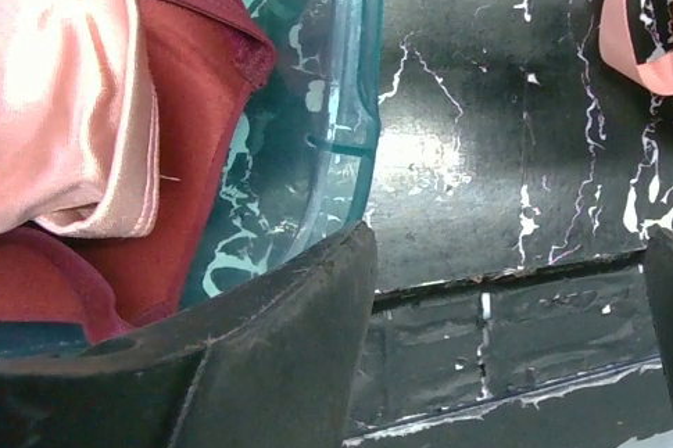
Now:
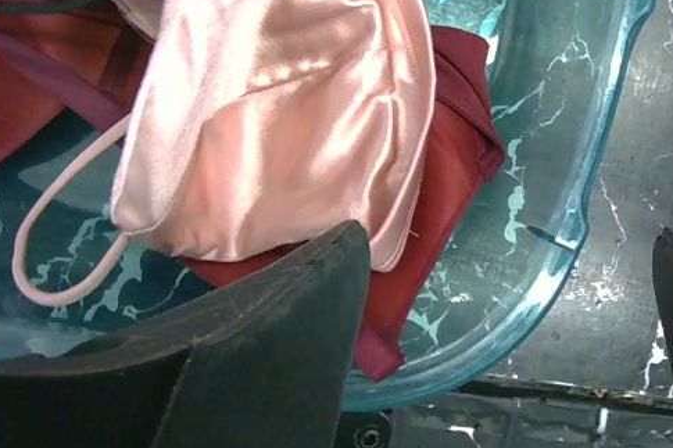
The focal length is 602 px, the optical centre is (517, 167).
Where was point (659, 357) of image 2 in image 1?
[530, 226]
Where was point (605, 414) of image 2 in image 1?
[487, 298]
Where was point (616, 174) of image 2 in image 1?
[433, 40]
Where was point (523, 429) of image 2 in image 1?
[403, 338]
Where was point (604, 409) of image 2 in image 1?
[484, 294]
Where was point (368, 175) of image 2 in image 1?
[79, 121]
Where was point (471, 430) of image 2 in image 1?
hidden
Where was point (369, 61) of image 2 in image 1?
out of view
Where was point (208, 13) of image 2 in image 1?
out of view
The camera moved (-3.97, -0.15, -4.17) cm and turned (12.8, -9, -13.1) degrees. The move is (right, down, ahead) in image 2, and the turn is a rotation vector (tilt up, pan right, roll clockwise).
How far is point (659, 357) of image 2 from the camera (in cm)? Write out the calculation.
Match in image 1: (530, 226)
Lens distortion: small
With the camera's turn undone = (530, 226) rotated by (-12.8, 9, 13.1) degrees = (598, 381)
Disparity in x = 598 − 659 = -61 px
Pixels from centre = 598 − 517 = 81 px
Depth = (focal length × move right − pixels from centre × move ahead) / disparity = (602 × (-3.97) − 81 × (-4.17)) / (-61) = (-2389.94 − (-337.77)) / (-61) = -2052.17 / (-61) = 33.6 cm
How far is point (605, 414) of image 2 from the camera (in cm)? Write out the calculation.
Match in image 1: (487, 298)
Lens distortion: small
With the camera's turn undone = (487, 298) rotated by (-12.8, 9, 13.1) degrees = (535, 448)
Disparity in x = 535 − 605 = -70 px
Pixels from centre = 535 − 517 = 18 px
Depth = (focal length × move right − pixels from centre × move ahead) / disparity = (602 × (-3.97) − 18 × (-4.17)) / (-70) = (-2389.94 − (-75.06)) / (-70) = -2314.88 / (-70) = 33.1 cm
